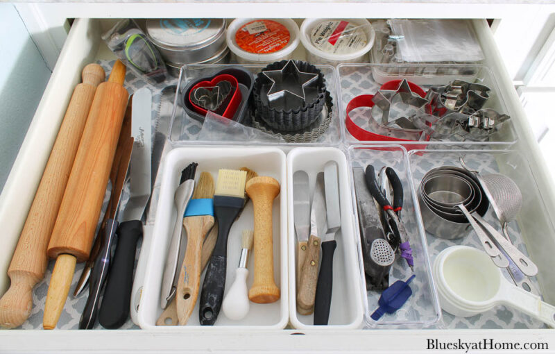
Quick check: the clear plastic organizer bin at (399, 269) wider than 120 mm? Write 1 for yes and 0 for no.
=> 0
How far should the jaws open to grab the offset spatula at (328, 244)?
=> Around 16 mm.
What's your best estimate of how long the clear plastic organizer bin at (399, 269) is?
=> Around 218 mm.
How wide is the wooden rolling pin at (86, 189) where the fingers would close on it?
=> Around 45 mm.
